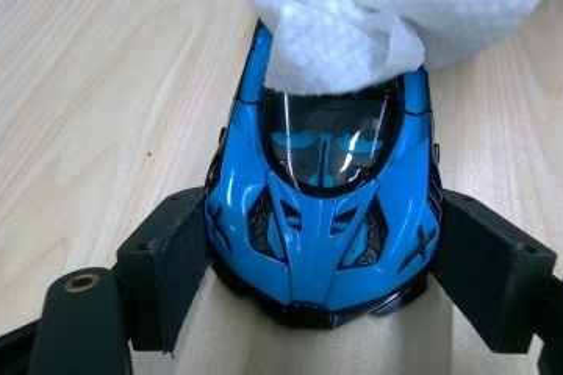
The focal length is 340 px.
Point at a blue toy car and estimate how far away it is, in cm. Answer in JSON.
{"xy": [324, 192], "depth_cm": 8.6}
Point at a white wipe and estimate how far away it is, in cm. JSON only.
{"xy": [347, 42], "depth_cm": 8.1}
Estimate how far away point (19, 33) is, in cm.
17.6
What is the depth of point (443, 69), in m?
0.14
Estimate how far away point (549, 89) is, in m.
0.13
